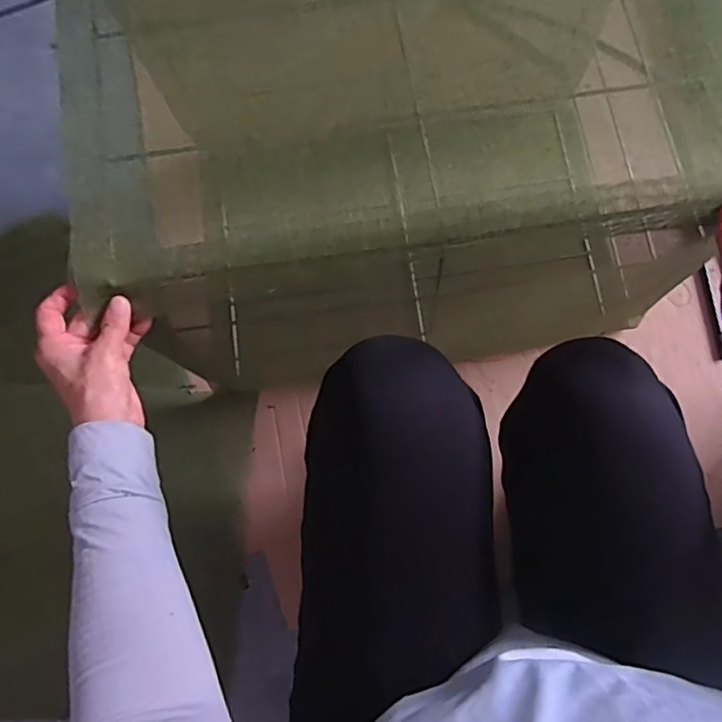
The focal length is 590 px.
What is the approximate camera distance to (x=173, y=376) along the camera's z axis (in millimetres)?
894

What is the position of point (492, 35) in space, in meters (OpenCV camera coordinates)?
(0.125, -0.302, 0.541)

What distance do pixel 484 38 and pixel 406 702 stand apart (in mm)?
548

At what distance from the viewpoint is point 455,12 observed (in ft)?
1.806

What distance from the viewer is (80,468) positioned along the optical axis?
453 millimetres

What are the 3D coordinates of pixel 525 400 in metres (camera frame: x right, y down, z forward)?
(0.135, 0.032, 0.463)

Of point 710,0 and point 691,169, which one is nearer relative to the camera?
point 691,169

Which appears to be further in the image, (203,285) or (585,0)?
(203,285)

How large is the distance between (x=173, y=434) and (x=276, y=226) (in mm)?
461

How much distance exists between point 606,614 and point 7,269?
3.099 feet

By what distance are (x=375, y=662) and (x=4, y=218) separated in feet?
3.206

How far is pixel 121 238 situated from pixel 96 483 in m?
0.207

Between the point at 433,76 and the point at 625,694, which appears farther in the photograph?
the point at 433,76

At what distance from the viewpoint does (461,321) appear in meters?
0.882

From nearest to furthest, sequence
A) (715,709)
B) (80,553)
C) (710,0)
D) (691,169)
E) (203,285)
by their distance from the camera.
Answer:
(715,709) < (80,553) < (691,169) < (710,0) < (203,285)

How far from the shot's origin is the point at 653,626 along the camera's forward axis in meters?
0.400

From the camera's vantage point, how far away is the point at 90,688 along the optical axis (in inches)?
14.35

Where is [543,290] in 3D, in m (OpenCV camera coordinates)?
(0.286, -0.108, 0.885)

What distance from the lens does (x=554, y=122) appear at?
1.647 ft

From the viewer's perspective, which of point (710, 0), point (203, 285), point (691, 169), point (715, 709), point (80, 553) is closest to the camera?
point (715, 709)

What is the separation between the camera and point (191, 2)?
57.3cm

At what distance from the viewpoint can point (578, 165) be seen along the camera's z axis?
0.490 metres

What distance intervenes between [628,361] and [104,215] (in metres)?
0.451
